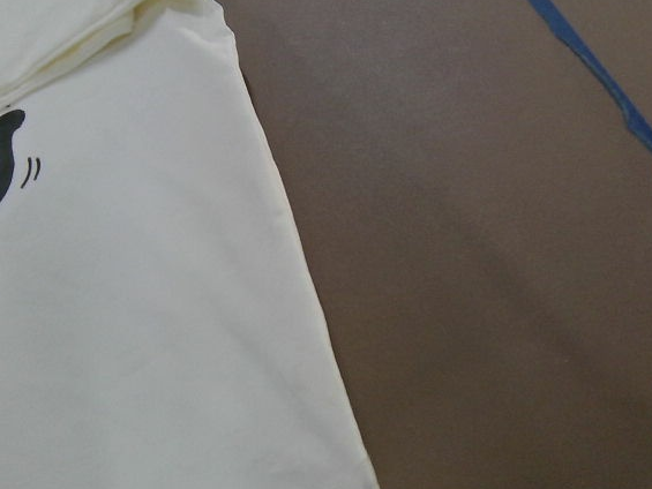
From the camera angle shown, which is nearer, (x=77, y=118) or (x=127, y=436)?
(x=127, y=436)

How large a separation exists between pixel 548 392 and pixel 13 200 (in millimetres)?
328

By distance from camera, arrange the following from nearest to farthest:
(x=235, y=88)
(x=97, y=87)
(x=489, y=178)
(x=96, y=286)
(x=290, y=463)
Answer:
(x=290, y=463) → (x=489, y=178) → (x=96, y=286) → (x=235, y=88) → (x=97, y=87)

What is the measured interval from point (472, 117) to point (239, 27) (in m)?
0.16

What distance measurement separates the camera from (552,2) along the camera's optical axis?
296 mm

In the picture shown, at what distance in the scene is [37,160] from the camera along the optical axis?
1.129ft

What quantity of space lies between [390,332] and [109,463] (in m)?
0.16

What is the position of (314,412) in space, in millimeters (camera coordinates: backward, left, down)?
(-254, 5, 80)

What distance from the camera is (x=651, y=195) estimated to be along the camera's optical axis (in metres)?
0.25

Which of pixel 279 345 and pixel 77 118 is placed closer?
pixel 279 345

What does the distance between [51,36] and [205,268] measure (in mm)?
221

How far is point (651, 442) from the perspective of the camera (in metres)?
0.22

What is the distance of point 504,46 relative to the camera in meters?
0.29

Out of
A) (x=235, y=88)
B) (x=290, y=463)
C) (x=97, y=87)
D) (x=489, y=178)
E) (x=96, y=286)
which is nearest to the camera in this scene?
(x=290, y=463)

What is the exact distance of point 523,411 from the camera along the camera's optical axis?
0.24m

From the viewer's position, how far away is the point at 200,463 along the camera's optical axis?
0.26 m

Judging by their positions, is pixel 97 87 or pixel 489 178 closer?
pixel 489 178

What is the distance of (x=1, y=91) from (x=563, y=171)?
365mm

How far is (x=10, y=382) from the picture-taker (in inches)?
11.82

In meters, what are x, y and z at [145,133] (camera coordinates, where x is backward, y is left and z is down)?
(-0.330, 0.111, -0.069)

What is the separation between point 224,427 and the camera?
10.43 inches

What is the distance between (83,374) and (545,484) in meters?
0.24

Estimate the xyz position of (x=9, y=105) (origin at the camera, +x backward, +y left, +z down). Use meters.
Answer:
(-0.365, 0.215, -0.095)
